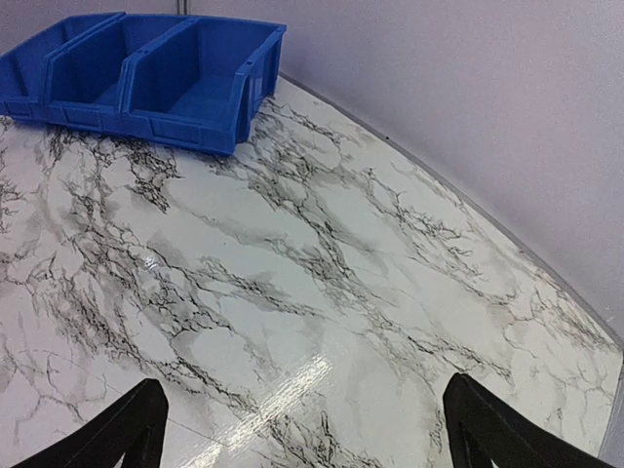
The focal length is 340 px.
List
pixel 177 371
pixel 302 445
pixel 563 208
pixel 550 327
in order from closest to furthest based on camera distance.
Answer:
1. pixel 302 445
2. pixel 177 371
3. pixel 550 327
4. pixel 563 208

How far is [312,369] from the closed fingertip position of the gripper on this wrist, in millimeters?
184

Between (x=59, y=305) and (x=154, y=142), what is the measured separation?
0.234m

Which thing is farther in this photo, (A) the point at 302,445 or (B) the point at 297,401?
(B) the point at 297,401

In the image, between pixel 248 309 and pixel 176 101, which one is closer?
pixel 248 309

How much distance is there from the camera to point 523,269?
1.212 ft

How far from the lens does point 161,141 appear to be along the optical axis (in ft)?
1.268

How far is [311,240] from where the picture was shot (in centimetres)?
35.0

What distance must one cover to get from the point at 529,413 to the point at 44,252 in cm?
53.4

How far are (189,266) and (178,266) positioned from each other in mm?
11

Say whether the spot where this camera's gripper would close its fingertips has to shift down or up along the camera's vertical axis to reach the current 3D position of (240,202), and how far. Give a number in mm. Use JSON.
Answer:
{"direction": "up", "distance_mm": 84}

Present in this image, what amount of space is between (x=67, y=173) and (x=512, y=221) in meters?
0.609

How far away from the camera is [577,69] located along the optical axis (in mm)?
255

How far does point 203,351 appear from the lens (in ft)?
0.855

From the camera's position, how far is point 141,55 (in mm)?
349

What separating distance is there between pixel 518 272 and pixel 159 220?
0.431 meters

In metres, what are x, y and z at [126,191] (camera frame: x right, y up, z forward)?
(-0.207, 0.047, 0.354)

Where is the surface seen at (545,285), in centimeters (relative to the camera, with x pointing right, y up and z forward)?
(31.7, -7.0, 36.0)

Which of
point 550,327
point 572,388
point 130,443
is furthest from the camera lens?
point 550,327

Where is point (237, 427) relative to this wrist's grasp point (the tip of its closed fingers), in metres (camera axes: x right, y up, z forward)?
(-0.052, -0.099, 0.133)

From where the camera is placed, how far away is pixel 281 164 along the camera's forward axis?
417 mm

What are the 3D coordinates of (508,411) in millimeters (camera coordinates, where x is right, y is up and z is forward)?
(52, -46, 66)

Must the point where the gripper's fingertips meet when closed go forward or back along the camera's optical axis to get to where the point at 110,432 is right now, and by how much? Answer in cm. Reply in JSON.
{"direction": "back", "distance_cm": 3.2}

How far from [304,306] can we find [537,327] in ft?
0.911

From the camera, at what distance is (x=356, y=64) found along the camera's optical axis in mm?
480

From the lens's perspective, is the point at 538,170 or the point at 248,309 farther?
the point at 538,170

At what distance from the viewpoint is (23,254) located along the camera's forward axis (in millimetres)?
279
